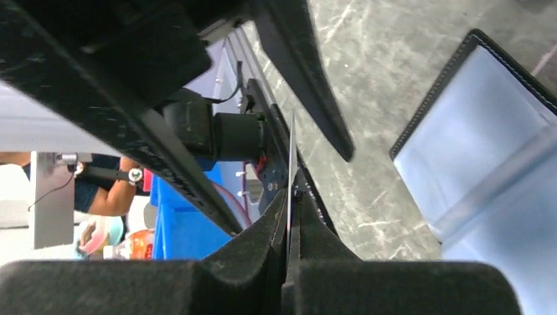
From where this photo was taken, how far away is pixel 395,123? Use a full sentence.
Answer: From the viewpoint of this photo, pixel 395,123 is 25.8 cm away.
Depth estimate for pixel 82,4, please. Use a full sentence.
Answer: Seen from the camera, pixel 82,4 lies at a depth of 12.6 cm.
Compare the depth of pixel 234,143 and pixel 509,236. Which is farther? Use a full sentence.
Answer: Between pixel 234,143 and pixel 509,236, the object deeper in the scene is pixel 234,143.
